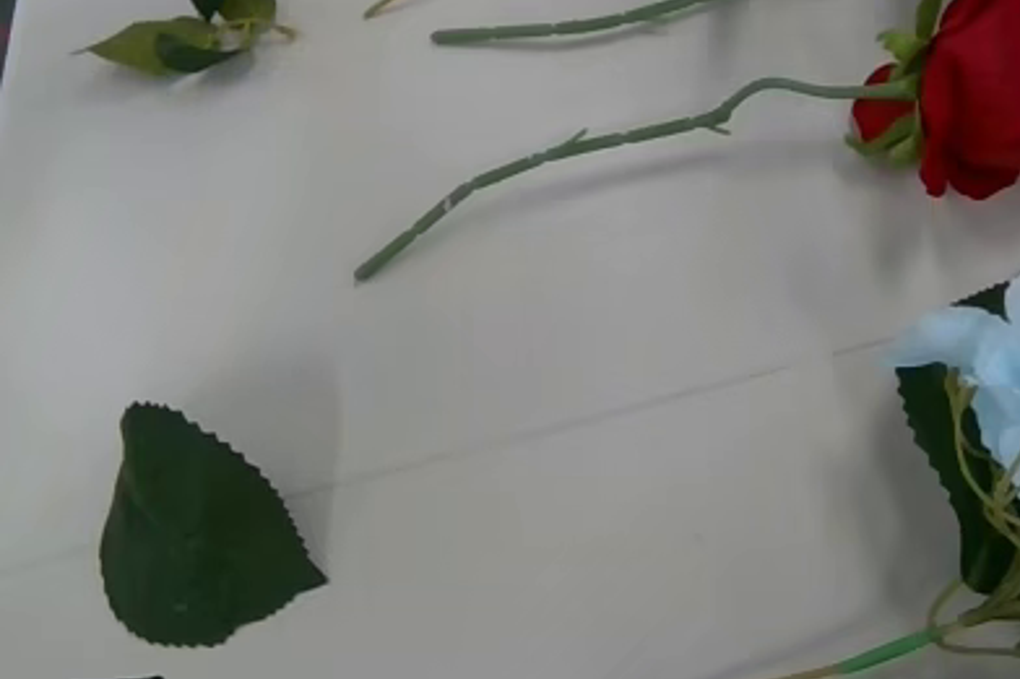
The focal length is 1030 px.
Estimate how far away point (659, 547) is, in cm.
34.9
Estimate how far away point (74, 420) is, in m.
0.43
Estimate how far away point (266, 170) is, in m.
0.48
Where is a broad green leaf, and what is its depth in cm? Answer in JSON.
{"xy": [183, 539], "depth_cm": 36.4}
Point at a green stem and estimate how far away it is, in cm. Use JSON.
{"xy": [722, 115], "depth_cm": 43.2}
